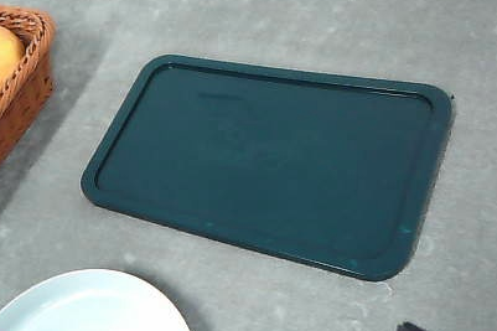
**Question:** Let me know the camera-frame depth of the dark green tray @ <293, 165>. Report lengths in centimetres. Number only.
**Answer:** 42.5

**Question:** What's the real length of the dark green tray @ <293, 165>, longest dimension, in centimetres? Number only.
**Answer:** 26.6

